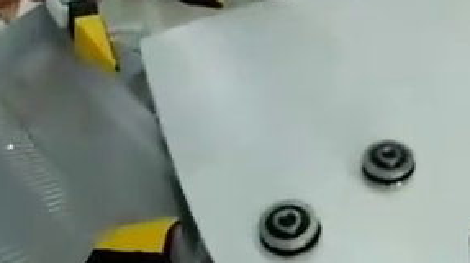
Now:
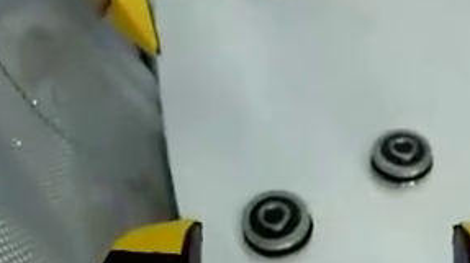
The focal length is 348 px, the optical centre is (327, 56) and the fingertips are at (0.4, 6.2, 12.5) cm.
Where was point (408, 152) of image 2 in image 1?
[393, 158]
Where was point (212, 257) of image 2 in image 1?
[232, 259]
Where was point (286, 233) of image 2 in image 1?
[298, 234]
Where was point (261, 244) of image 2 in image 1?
[277, 245]
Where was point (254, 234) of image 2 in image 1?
[271, 237]
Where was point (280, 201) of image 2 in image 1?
[292, 209]
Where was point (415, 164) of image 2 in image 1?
[399, 167]
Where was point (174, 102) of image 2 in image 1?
[176, 134]
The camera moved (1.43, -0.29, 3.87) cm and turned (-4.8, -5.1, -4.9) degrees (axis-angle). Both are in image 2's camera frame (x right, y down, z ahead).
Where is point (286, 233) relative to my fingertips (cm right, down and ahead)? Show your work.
Match in image 1: (298, 234)
Lens distortion: large, but it mostly cancels out here
With the camera's turn undone = (298, 234) rotated by (4.8, 5.1, 4.9) degrees = (316, 196)
Disparity in y = 196 − 233 = -37 px
Pixels from centre = 196 − 56 = 140 px
Depth = (focal length × move down − pixels from centre × move ahead) ÷ disparity = (348 × (-0.29) − 140 × 3.87) ÷ (-37) = (-100.92 − 541.8) ÷ (-37) = -642.72 ÷ (-37) = 17.4 cm
Right of the camera ≈ -2.3 cm
Down from the camera ≈ 9.8 cm
From the fingertips = (right, down, depth) − fingertips = (-2.3, 9.8, 17.4) − (0.4, 6.2, 12.5) = (-2.7, 3.6, 4.9) cm
Would closing now pinch that exact spot? no
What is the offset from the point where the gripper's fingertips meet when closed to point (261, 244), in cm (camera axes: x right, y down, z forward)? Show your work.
Match in image 1: (277, 245)
Lens distortion: large, but it mostly cancels out here
With the camera's turn undone = (277, 245) rotated by (4.8, 5.1, 4.9) degrees = (296, 204)
Disparity in y = 204 − 244 = -40 px
Pixels from centre = 204 − 56 = 148 px
Depth = (focal length × move down − pixels from centre × move ahead) ÷ disparity = (348 × (-0.29) − 148 × 3.87) ÷ (-40) = (-100.92 − 572.76) ÷ (-40) = -673.68 ÷ (-40) = 16.8 cm
Right of the camera ≈ -3.7 cm
Down from the camera ≈ 10.3 cm
From the fingertips = (right, down, depth) − fingertips = (-3.7, 10.3, 16.8) − (0.4, 6.2, 12.5) = (-4.1, 4.1, 4.3) cm
Would closing now pinch that exact spot? no
